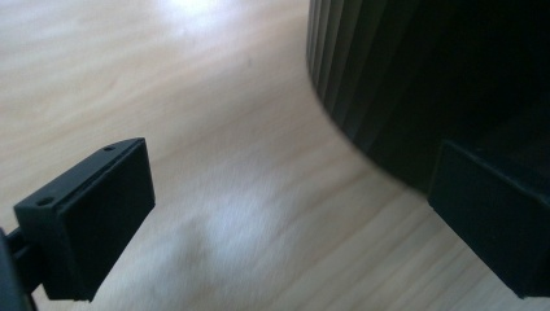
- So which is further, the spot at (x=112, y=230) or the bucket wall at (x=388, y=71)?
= bucket wall at (x=388, y=71)
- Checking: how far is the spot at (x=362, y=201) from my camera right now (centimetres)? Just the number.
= 12.8
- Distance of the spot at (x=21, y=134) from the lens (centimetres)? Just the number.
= 14.2
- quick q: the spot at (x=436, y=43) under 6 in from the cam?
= Yes.
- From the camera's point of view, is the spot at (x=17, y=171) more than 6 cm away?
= Yes.
